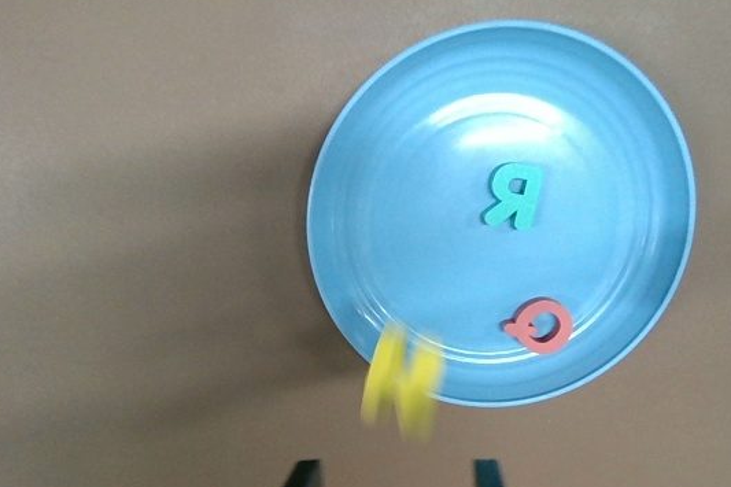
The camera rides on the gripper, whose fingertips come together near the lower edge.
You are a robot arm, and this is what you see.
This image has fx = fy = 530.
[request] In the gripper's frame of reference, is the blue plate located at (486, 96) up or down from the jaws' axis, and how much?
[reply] 14.4 centimetres up.
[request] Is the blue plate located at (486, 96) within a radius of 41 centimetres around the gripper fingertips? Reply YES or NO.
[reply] YES.
